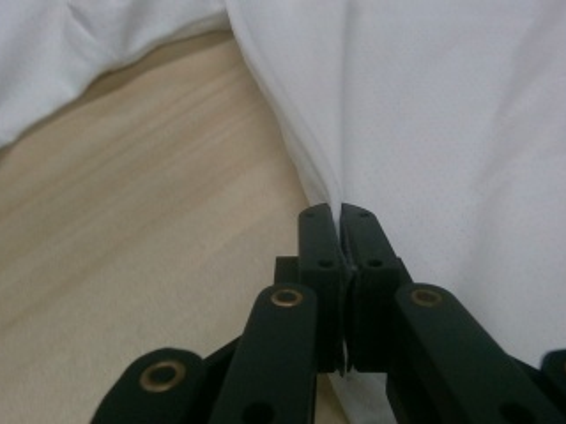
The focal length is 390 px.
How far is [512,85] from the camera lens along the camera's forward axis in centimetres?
16.0

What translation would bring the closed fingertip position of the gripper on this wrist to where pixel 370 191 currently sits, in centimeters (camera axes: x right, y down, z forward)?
(1.5, -1.4, 1.0)

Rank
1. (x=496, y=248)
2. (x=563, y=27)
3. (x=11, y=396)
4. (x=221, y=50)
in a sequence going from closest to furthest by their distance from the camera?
(x=11, y=396), (x=496, y=248), (x=221, y=50), (x=563, y=27)

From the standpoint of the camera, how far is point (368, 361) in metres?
0.075

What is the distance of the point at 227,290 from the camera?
0.357ft

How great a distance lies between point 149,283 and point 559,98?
17.8cm

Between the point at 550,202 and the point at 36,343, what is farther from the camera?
the point at 550,202

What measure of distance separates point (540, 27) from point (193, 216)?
0.600 feet

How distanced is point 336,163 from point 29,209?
9.3cm

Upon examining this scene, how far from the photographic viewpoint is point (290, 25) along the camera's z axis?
0.151 metres

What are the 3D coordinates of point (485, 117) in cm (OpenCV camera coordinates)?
(8.1, -3.8, 14.9)

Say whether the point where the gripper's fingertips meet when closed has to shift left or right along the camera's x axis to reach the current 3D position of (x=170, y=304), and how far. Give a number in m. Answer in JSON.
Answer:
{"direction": "left", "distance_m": 0.044}

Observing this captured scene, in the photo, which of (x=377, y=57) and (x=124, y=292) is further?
(x=377, y=57)

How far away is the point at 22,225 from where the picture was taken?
11.2 cm

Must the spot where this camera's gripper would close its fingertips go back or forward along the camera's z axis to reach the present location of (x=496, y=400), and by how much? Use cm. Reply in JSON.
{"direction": "back", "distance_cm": 6.6}

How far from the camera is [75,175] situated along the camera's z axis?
0.395ft

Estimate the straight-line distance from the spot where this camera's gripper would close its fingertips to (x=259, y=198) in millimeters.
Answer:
26

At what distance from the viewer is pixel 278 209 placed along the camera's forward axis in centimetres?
12.2

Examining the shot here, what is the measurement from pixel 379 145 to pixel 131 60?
96 mm

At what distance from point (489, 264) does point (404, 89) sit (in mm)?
79

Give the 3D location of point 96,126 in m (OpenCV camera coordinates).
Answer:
(-0.062, -0.029, 0.129)

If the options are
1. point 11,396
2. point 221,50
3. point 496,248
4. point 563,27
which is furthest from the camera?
point 563,27

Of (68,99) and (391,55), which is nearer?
(68,99)

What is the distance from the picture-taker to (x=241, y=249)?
0.115 metres

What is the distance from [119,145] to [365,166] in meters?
0.081

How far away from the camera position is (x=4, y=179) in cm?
11.8

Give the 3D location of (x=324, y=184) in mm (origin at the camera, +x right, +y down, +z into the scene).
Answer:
(12, -8, 105)
